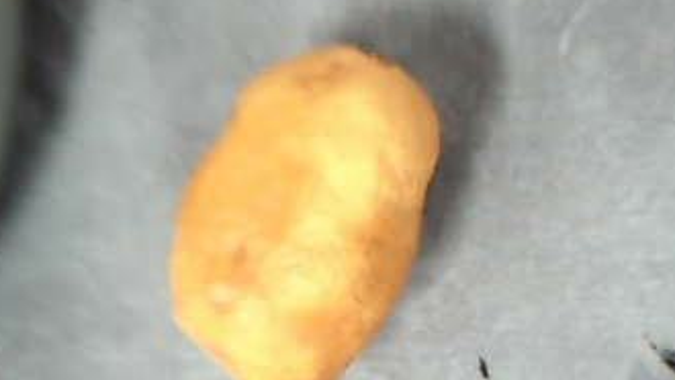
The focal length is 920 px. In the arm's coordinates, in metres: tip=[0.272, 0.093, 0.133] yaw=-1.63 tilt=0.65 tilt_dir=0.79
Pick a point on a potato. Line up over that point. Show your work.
Potato: at (303, 221)
Where the gripper would land: (560, 302)
Gap right in the picture ≈ -0.045 m
Gap up in the picture ≈ 0.020 m
Picture right, in the arm's axes = (cos(yaw), sin(yaw)) = (cos(-1.63), sin(-1.63)) = (-0.059, -0.998)
Picture up, in the arm's axes = (-sin(yaw), cos(yaw)) = (0.998, -0.059)
Move = gap right * picture right + gap up * picture up = -0.045 * (-0.059, -0.998) + 0.020 * (0.998, -0.059) = (0.023, 0.044) m
Target = tip + move = (0.272, 0.093) + (0.023, 0.044) = (0.295, 0.137) m
Distance to move = sqrt(0.023^2 + 0.044^2) = 0.050 m
Lined up already (within 0.02 m)? 0.050 >= 0.02, so no
